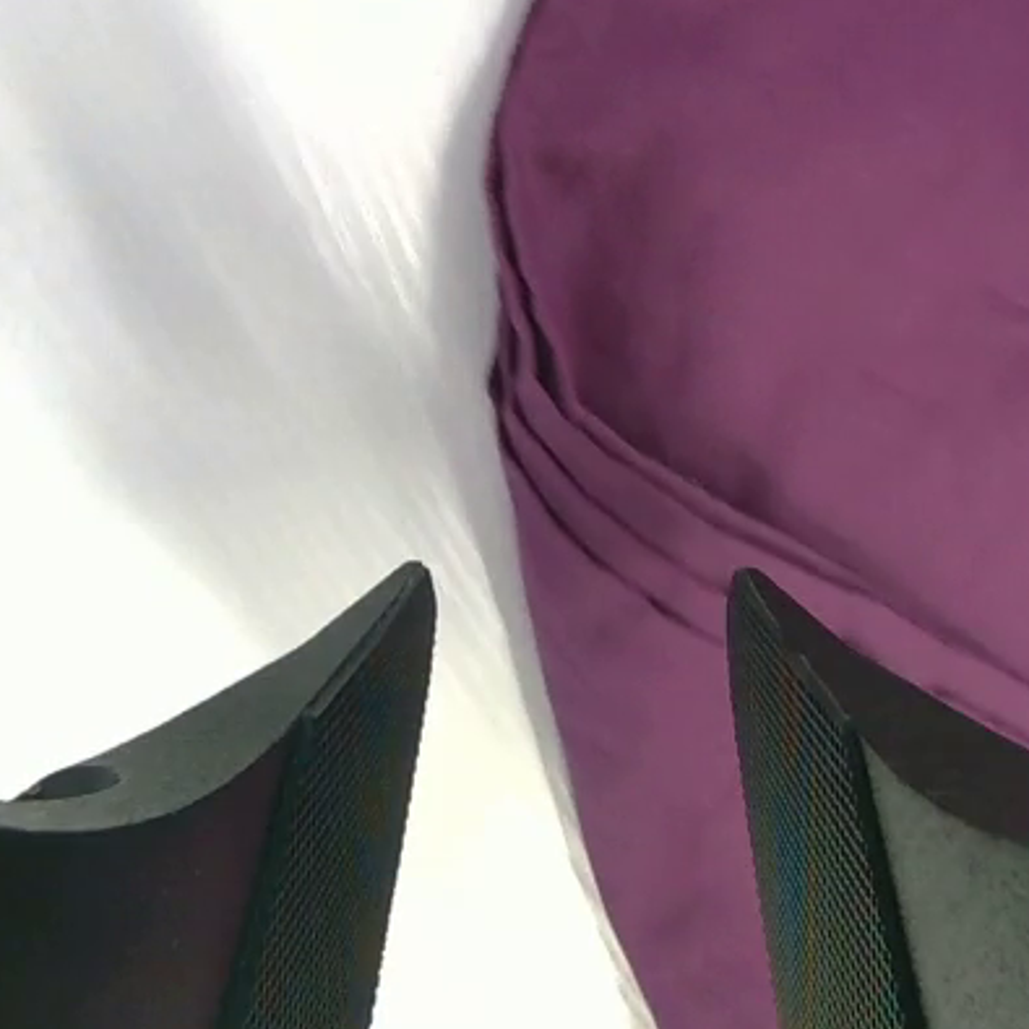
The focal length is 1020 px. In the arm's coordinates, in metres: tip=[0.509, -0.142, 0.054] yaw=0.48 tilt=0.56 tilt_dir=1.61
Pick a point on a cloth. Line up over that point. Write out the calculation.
Cloth: pixel (946, 155)
Spot straight below the gripper: (537, 512)
Offset right in the image ~ 0.072 m
Offset up in the image ~ 0.057 m
Image right, in the arm's axes = (cos(yaw), sin(yaw)) = (cos(0.48), sin(0.48)) = (0.887, 0.462)
Image up, in the arm's axes = (-sin(yaw), cos(yaw)) = (-0.462, 0.887)
Move = offset right * image right + offset up * image up = 0.072 * (0.887, 0.462) + 0.057 * (-0.462, 0.887) = (0.038, 0.084) m
Goal = tip + move = (0.509, -0.142) + (0.038, 0.084) = (0.547, -0.058) m
Distance to move = sqrt(0.038**2 + 0.084**2) = 0.092 m
Already lined up (within 0.02 m)? 0.092 >= 0.02, so no
